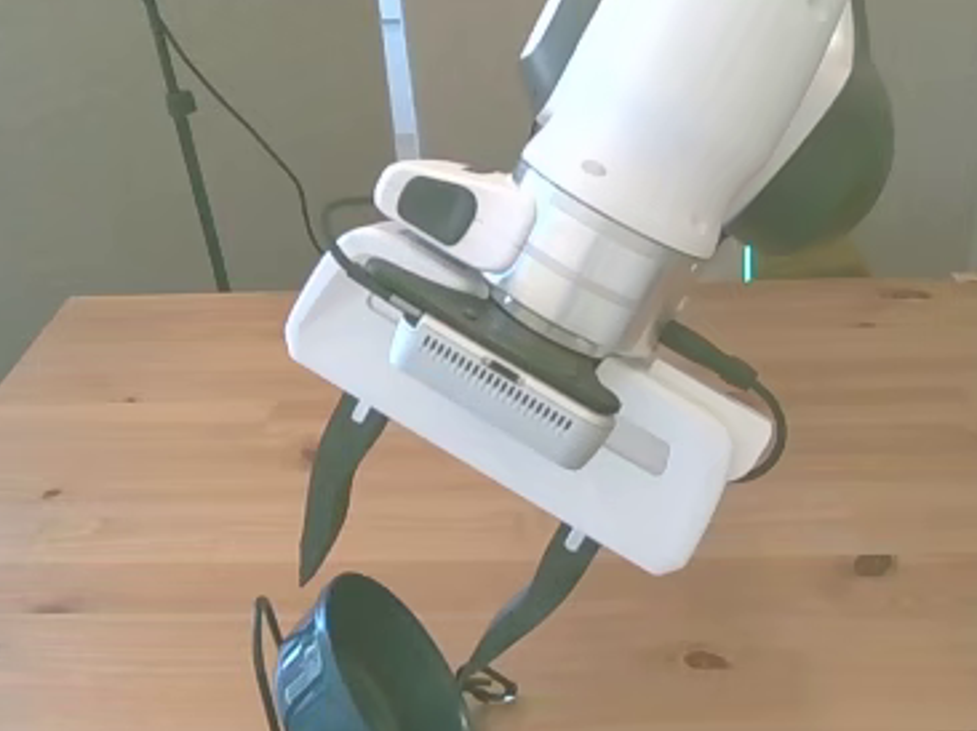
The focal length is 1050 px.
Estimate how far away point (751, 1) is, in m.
0.363
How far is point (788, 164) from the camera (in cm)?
46.8
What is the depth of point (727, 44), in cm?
36.6
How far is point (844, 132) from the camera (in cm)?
46.8
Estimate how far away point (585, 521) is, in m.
0.440
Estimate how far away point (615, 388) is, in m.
0.425
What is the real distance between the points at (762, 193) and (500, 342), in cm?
14.2
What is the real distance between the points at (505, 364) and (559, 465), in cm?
4.8
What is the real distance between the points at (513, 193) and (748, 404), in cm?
12.8
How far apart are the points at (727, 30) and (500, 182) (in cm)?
11.0
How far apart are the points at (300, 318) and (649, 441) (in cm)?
15.8
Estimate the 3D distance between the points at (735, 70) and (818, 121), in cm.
11.1
